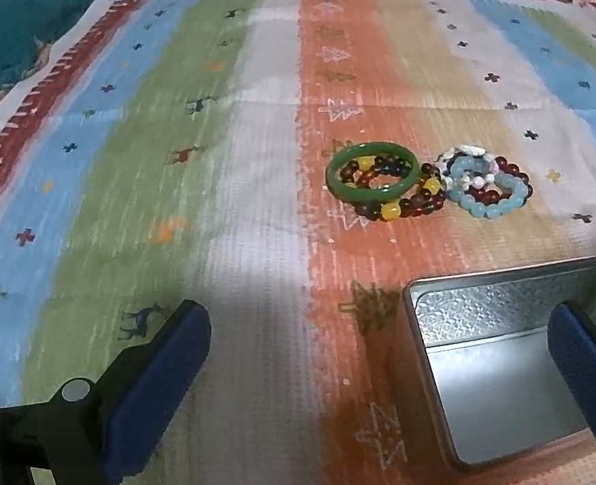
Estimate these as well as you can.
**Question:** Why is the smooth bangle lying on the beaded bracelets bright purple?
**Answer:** It isn't purple; it's green.

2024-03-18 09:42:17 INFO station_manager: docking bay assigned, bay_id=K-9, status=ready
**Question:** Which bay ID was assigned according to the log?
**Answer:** K-9

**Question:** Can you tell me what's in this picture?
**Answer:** A gripper is over a colorful striped cloth with a metal tin and a small group of beaded bracelets and a green bangle on it.

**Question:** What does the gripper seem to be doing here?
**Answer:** It seems to be handling the metal tin, perhaps to move it or to put the bracelets in it.

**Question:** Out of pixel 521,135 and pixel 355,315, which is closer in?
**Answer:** Pixel 355,315.

